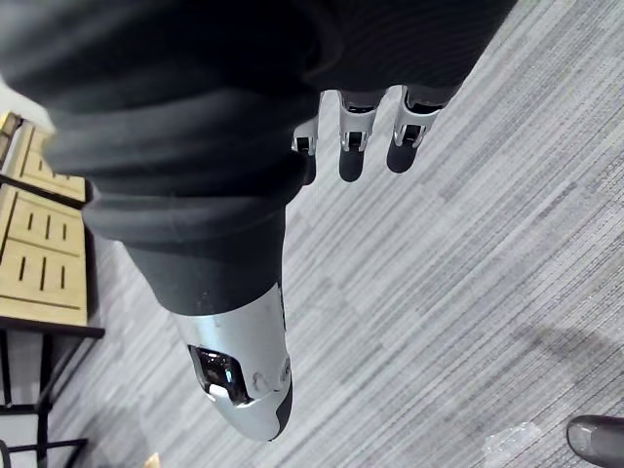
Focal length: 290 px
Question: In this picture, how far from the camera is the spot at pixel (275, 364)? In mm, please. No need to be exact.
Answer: 88 millimetres

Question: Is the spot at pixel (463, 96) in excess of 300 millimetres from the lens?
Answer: yep

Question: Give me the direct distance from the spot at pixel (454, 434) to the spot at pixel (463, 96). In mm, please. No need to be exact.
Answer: 760 millimetres

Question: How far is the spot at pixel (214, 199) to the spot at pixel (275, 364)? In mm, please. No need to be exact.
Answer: 55 millimetres

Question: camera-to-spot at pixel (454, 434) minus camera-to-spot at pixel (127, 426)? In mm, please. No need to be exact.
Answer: -622 millimetres

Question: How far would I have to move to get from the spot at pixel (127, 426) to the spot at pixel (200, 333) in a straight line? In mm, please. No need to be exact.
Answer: 1456 millimetres

